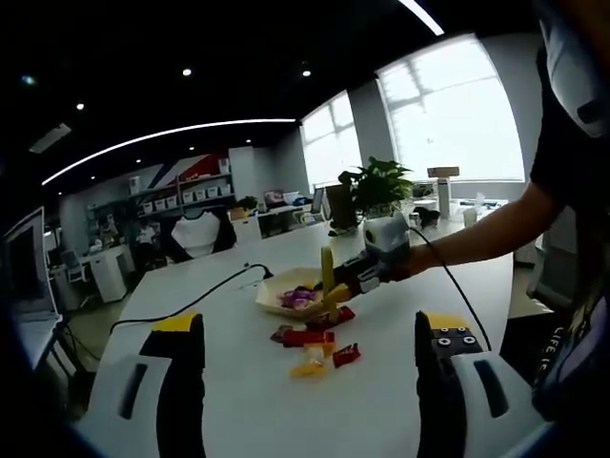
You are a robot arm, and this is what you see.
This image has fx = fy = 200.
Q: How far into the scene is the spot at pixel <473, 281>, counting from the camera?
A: Seen from the camera, the spot at pixel <473, 281> lies at a depth of 0.329 m.
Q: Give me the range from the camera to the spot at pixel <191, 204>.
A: From the viewpoint of this photo, the spot at pixel <191, 204> is 4.231 m away.
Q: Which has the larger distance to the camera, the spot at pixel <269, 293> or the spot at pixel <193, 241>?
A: In terms of distance to the camera, between the spot at pixel <269, 293> and the spot at pixel <193, 241> the larger belongs to the spot at pixel <193, 241>.
